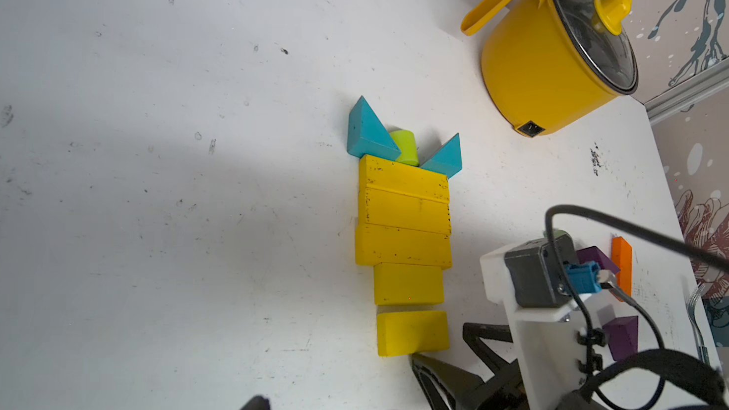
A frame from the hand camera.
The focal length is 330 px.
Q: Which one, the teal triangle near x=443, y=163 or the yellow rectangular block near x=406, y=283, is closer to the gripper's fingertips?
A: yellow rectangular block
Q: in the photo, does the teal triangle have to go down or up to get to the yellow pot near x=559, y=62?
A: up
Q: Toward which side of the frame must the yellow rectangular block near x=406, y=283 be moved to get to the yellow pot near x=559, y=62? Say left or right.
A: right
